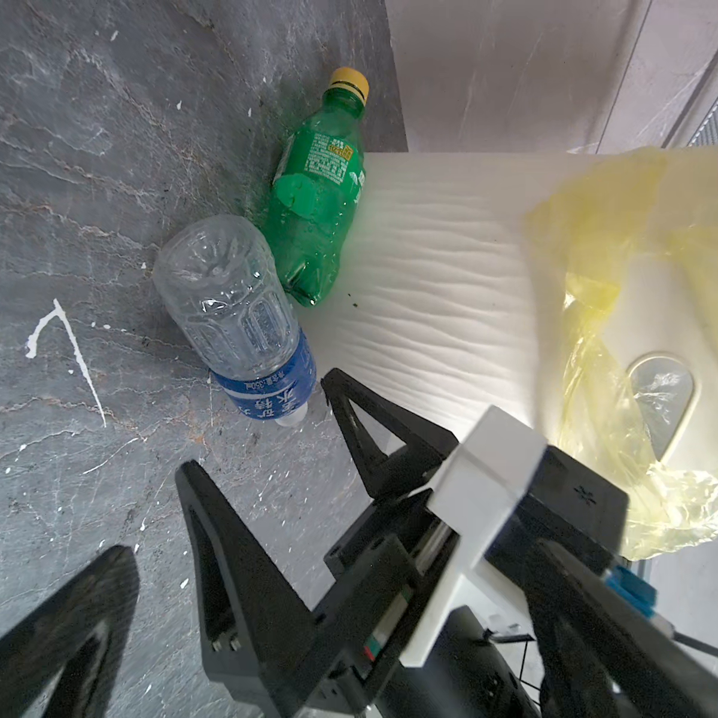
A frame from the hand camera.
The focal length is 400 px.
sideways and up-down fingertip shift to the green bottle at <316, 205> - Left 0.7 centimetres, up 4.4 centimetres.
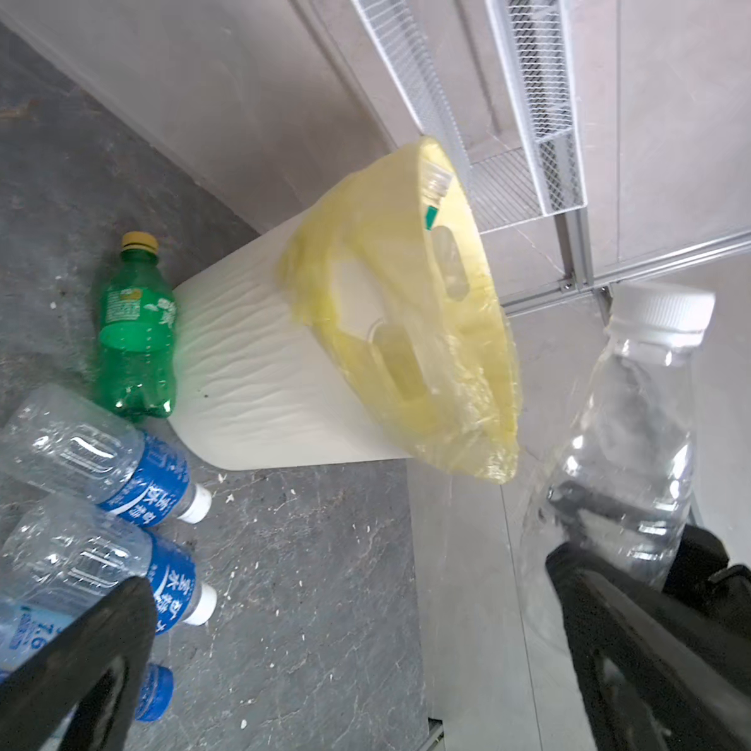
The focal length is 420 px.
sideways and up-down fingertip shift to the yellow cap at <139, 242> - Left 19.9 centimetres, up 0.3 centimetres.
